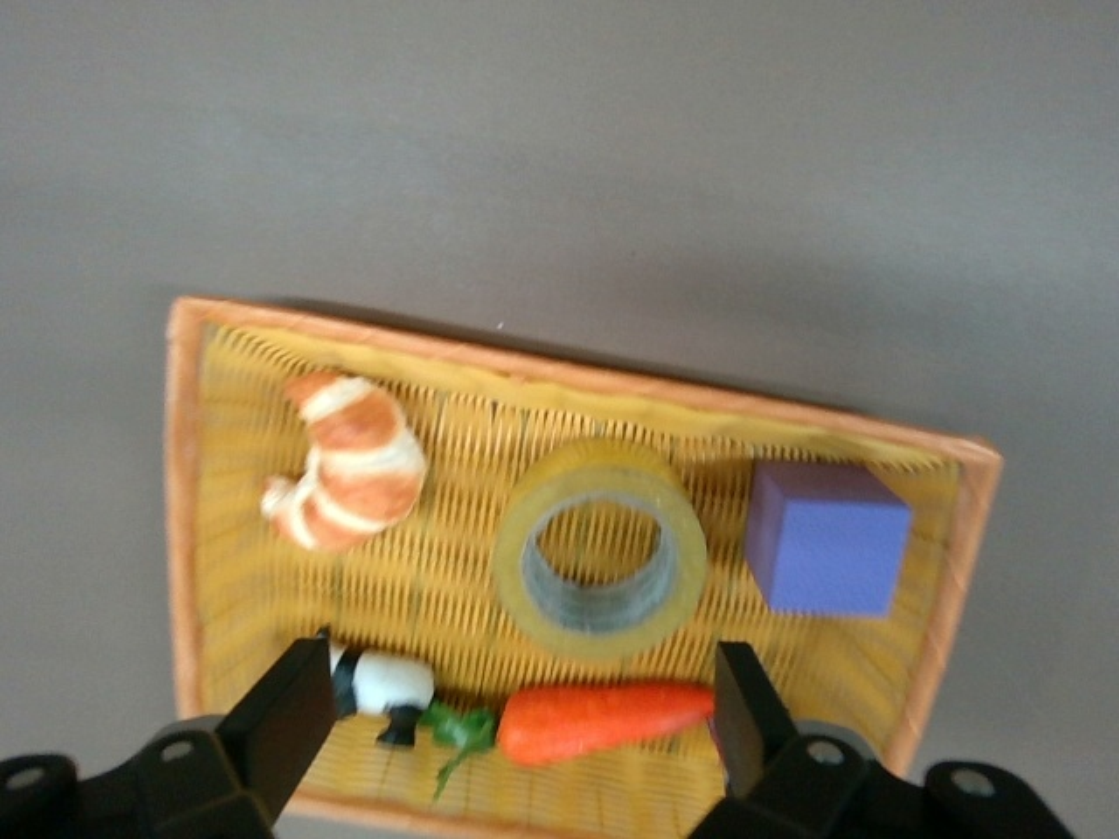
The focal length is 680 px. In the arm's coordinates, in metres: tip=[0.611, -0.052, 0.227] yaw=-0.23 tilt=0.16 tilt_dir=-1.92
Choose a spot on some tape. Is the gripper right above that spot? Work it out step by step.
Tape: at (616, 619)
Going straight down, the gripper lands at: (554, 439)
Gap right in the picture ≈ 0.033 m
Gap up in the picture ≈ -0.094 m
Picture right, in the arm's axes = (cos(yaw), sin(yaw)) = (cos(-0.23), sin(-0.23)) = (0.974, -0.228)
Picture up, in the arm's axes = (-sin(yaw), cos(yaw)) = (0.228, 0.974)
Move = gap right · picture right + gap up · picture up = 0.033 · (0.974, -0.228) + (-0.094) · (0.228, 0.974) = (0.011, -0.099) m
Target = tip + move = (0.611, -0.052) + (0.011, -0.099) = (0.622, -0.151) m
Distance to move = √(0.011² + (-0.099)²) = 0.100 m
Lined up (within 0.02 m)? 0.100 ≥ 0.02, so no
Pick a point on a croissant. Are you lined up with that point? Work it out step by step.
Croissant: at (359, 485)
Going straight down, the gripper lands at: (554, 439)
Gap right in the picture ≈ -0.096 m
Gap up in the picture ≈ -0.008 m
Picture right, in the arm's axes = (cos(yaw), sin(yaw)) = (cos(-0.23), sin(-0.23)) = (0.974, -0.228)
Picture up, in the arm's axes = (-sin(yaw), cos(yaw)) = (0.228, 0.974)
Move = gap right · picture right + gap up · picture up = -0.096 · (0.974, -0.228) + (-0.008) · (0.228, 0.974) = (-0.095, 0.014) m
Target = tip + move = (0.611, -0.052) + (-0.095, 0.014) = (0.516, -0.038) m
Distance to move = √((-0.095)² + 0.014²) = 0.096 m
Lined up (within 0.02 m)? 0.096 ≥ 0.02, so no
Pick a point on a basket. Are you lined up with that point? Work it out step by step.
Basket: at (410, 593)
Going straight down, the gripper lands at: (554, 439)
Gap right in the picture ≈ -0.090 m
Gap up in the picture ≈ -0.097 m
Picture right, in the arm's axes = (cos(yaw), sin(yaw)) = (cos(-0.23), sin(-0.23)) = (0.974, -0.228)
Picture up, in the arm's axes = (-sin(yaw), cos(yaw)) = (0.228, 0.974)
Move = gap right · picture right + gap up · picture up = -0.090 · (0.974, -0.228) + (-0.097) · (0.228, 0.974) = (-0.110, -0.074) m
Target = tip + move = (0.611, -0.052) + (-0.110, -0.074) = (0.501, -0.126) m
Distance to move = √((-0.110)² + (-0.074)²) = 0.133 m
Lined up (within 0.02 m)? 0.133 ≥ 0.02, so no
